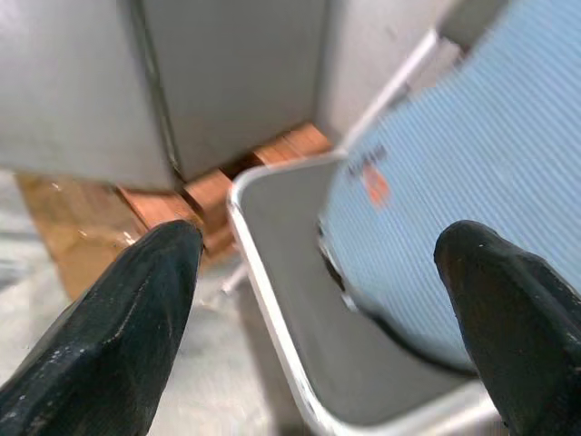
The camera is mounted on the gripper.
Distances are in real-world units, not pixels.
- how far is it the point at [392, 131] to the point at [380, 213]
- 9.2 cm
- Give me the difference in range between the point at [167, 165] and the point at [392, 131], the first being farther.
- 34.3 cm
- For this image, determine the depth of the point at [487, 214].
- 31.4 cm
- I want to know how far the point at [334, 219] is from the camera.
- 42.2 cm
